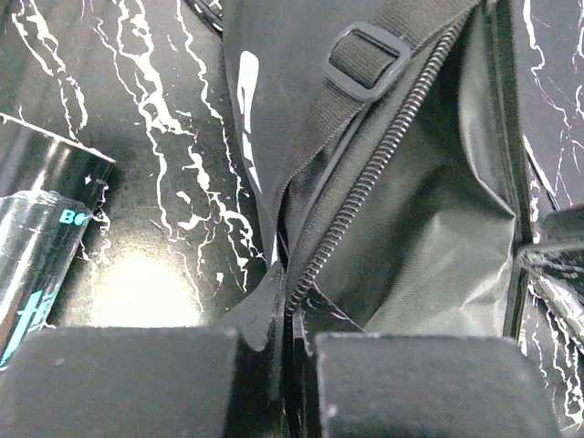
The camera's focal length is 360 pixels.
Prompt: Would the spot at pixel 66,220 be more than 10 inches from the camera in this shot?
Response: No

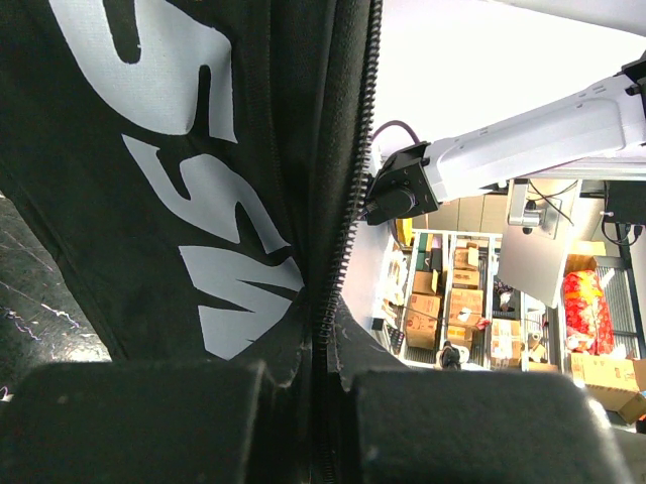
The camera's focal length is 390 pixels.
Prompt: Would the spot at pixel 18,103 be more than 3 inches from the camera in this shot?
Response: Yes

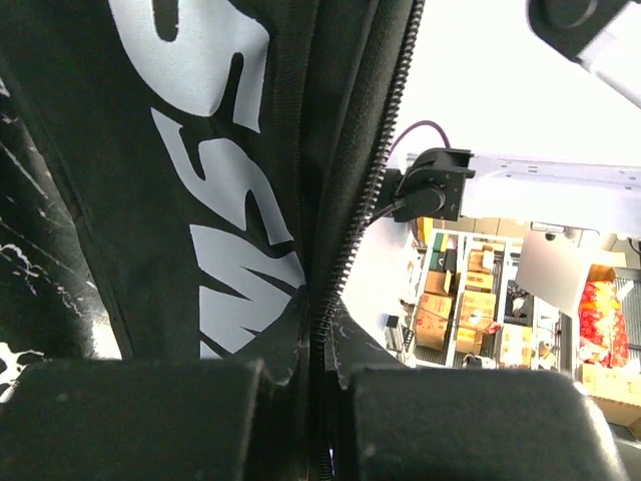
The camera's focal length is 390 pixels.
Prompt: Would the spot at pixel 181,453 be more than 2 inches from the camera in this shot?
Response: No

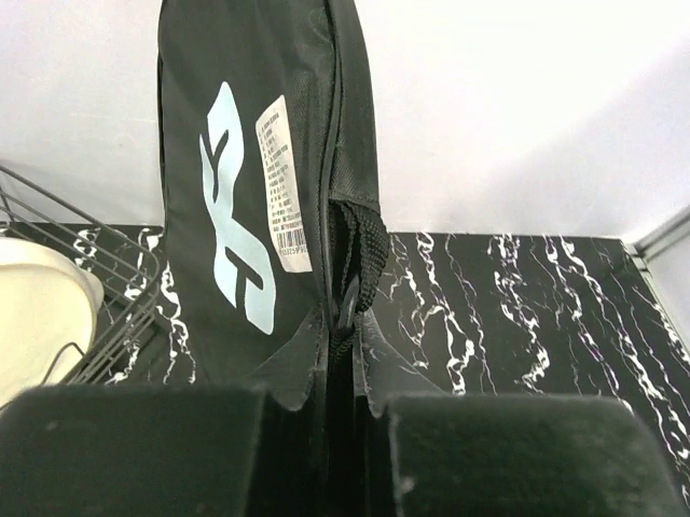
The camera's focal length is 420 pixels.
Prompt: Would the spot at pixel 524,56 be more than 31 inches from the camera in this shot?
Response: No

